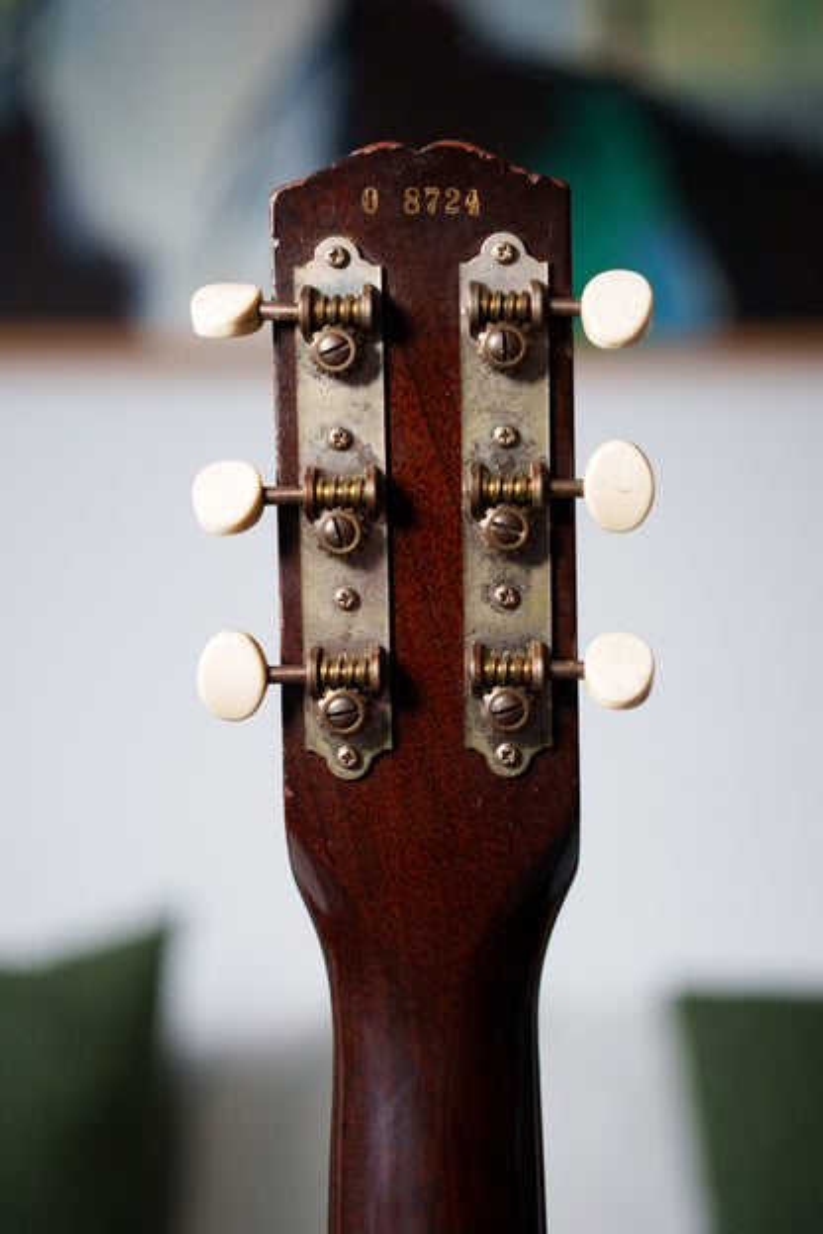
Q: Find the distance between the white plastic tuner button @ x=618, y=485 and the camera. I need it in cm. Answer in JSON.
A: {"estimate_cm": 36.5}
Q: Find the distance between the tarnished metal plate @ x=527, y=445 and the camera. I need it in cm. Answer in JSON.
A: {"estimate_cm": 37.5}
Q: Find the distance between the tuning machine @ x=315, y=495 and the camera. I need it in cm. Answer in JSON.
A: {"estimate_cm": 37.0}
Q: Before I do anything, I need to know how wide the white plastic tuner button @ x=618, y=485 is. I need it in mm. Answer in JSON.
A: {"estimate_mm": 14}
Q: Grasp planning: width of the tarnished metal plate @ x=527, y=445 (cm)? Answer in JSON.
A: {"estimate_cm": 1.7}
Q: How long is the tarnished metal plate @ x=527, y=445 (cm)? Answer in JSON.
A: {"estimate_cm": 10.9}
